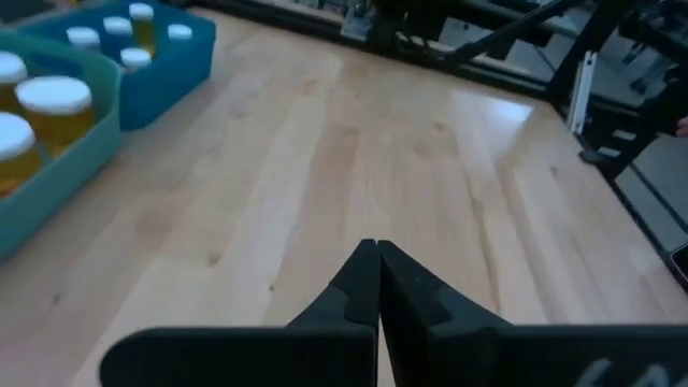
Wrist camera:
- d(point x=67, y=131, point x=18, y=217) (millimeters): 83
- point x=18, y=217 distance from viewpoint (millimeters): 224
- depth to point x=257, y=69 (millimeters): 520
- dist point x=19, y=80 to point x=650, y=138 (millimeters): 991
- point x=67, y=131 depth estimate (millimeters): 274
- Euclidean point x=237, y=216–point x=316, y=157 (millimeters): 124
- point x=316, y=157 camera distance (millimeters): 395
